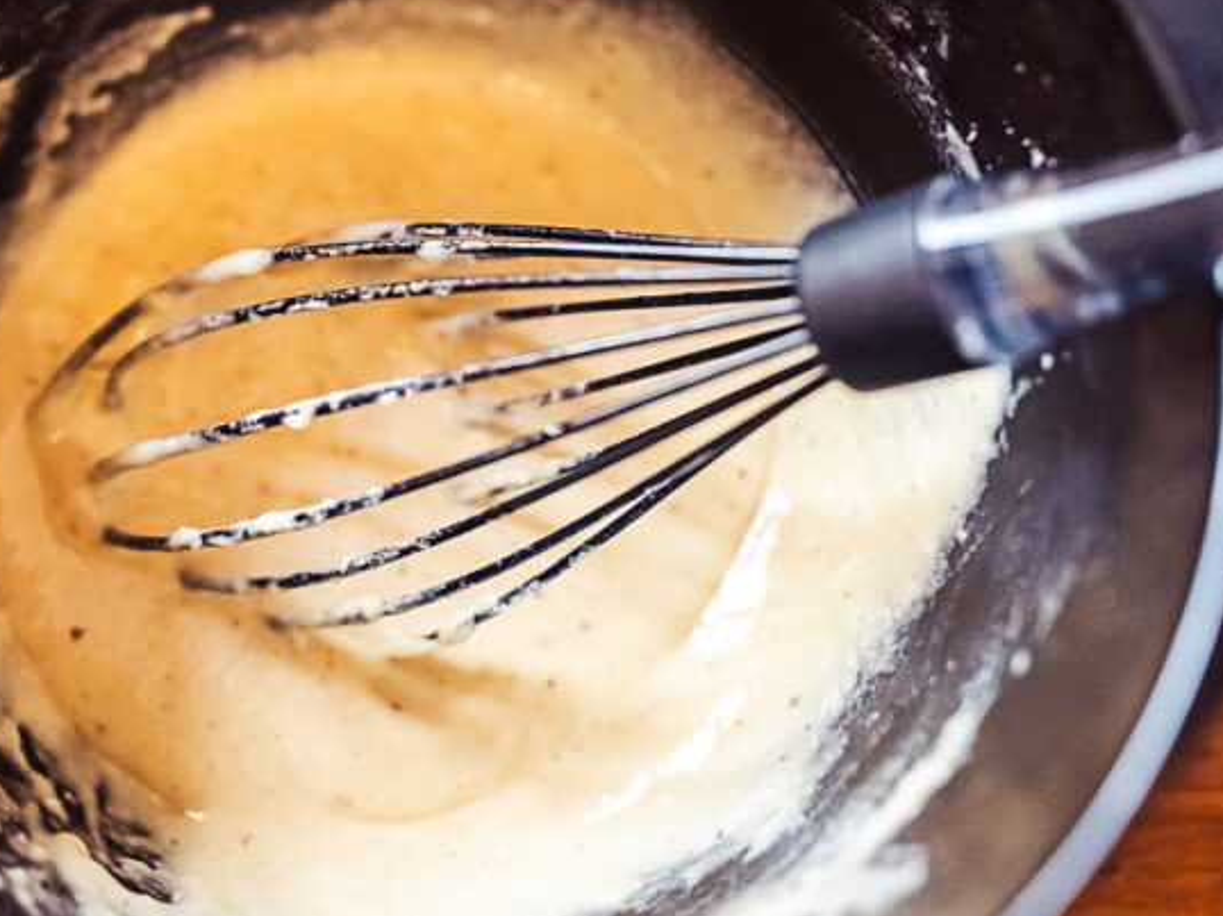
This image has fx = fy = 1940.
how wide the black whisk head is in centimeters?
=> Around 6.0 cm, I'd say.
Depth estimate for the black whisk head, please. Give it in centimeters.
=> 28.5 cm or so.
